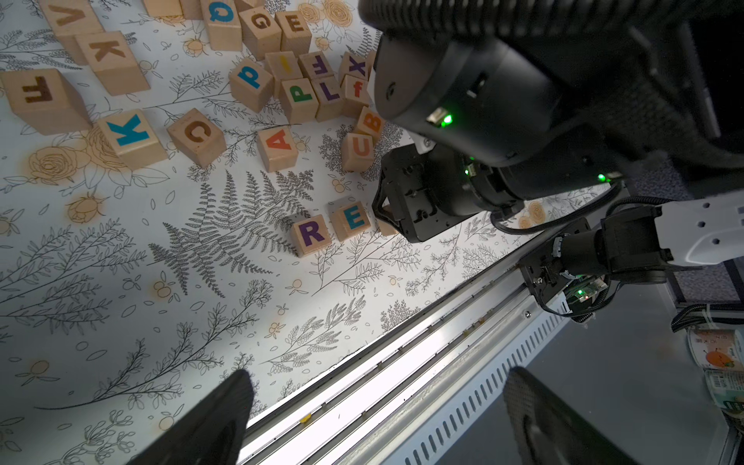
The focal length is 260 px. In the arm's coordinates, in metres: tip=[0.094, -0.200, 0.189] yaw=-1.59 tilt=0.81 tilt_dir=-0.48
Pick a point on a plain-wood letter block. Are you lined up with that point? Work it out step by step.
Plain-wood letter block: at (71, 16)
Where the gripper would land if lowered straight down: (297, 328)
Offset right in the picture ≈ -0.189 m
Offset up in the picture ≈ 0.225 m
Picture right, in the arm's axes = (cos(yaw), sin(yaw)) = (cos(-1.59), sin(-1.59)) = (-0.019, -1.000)
Picture up, in the arm's axes = (-sin(yaw), cos(yaw)) = (1.000, -0.019)
Move = offset right · picture right + offset up · picture up = -0.189 · (-0.019, -1.000) + 0.225 · (1.000, -0.019) = (0.229, 0.185) m
Target = tip + move = (0.094, -0.200) + (0.229, 0.185) = (0.323, -0.015) m
Length of the move = √(0.229² + 0.185²) = 0.294 m
Lined up (within 0.02 m)? 0.294 ≥ 0.02, so no
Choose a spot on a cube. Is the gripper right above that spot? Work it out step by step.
Cube: at (128, 131)
Where the gripper would land if lowered straight down: (297, 328)
Offset right in the picture ≈ -0.142 m
Offset up in the picture ≈ 0.145 m
Picture right, in the arm's axes = (cos(yaw), sin(yaw)) = (cos(-1.59), sin(-1.59)) = (-0.019, -1.000)
Picture up, in the arm's axes = (-sin(yaw), cos(yaw)) = (1.000, -0.019)
Move = offset right · picture right + offset up · picture up = -0.142 · (-0.019, -1.000) + 0.145 · (1.000, -0.019) = (0.148, 0.139) m
Target = tip + move = (0.094, -0.200) + (0.148, 0.139) = (0.242, -0.061) m
Length of the move = √(0.148² + 0.139²) = 0.203 m
Lined up (within 0.02 m)? 0.203 ≥ 0.02, so no
